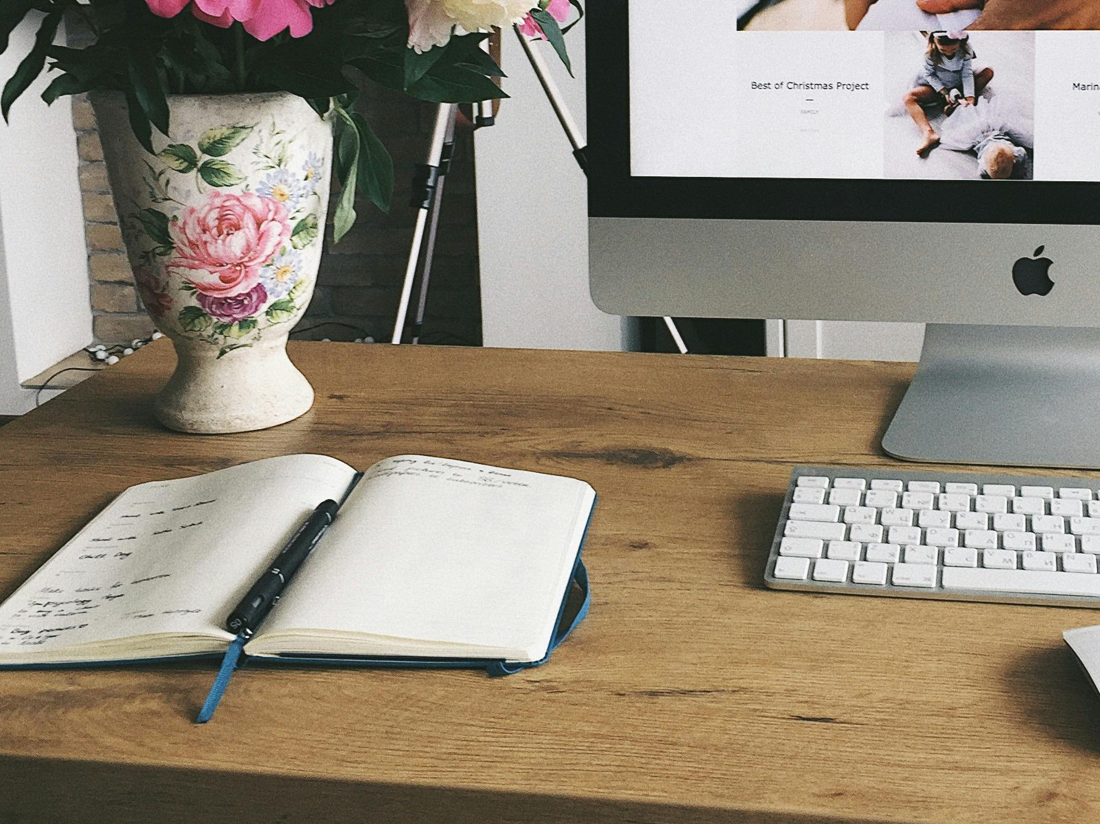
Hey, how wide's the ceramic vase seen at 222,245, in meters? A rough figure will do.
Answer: 0.10 m
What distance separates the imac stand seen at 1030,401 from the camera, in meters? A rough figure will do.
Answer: 1.05 m
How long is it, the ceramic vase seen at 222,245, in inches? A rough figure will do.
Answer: 7 in
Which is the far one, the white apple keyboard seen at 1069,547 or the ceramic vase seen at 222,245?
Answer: the ceramic vase
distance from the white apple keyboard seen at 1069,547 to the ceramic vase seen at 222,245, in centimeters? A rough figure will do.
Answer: 47 cm
